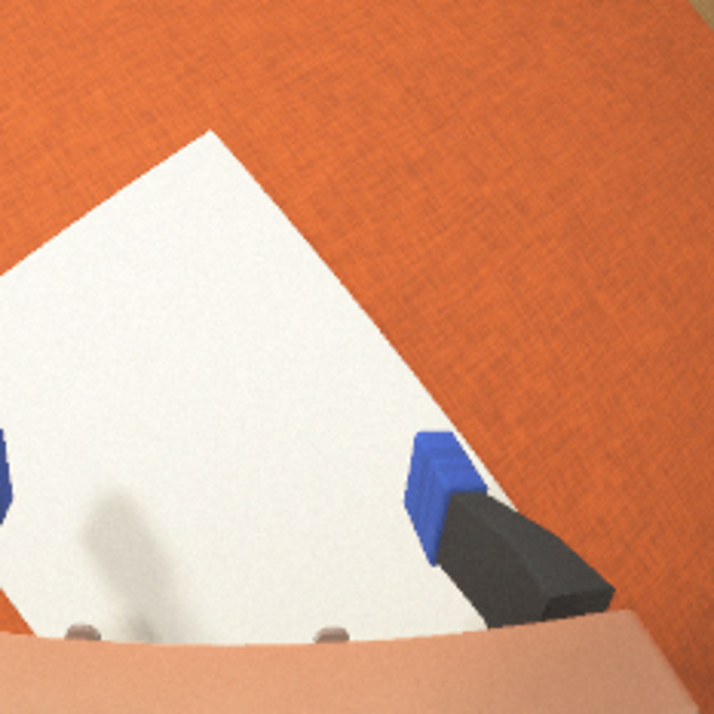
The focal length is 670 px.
Which of the surface at (663, 439) and the box at (188, 427) is at the front, depth-wise?
box at (188, 427)
Please compare the surface at (697, 167) and the surface at (298, 243) and say which is nearer to the camera.
surface at (298, 243)
The surface at (531, 507) further away than the surface at (22, 522)? Write 1 for yes and 0 for no.
1
I'm wondering how far the surface at (298, 243) is from the box at (188, 427). Use cm. No need to be exact. Digits only.
6
Distance of the surface at (697, 167) relative to the surface at (531, 507) (cm)? No need to be exact. Digits only.
18
How far does the surface at (565, 455) lie from the point of view of this shot (cm)? No need to be exact. Digits only.
25
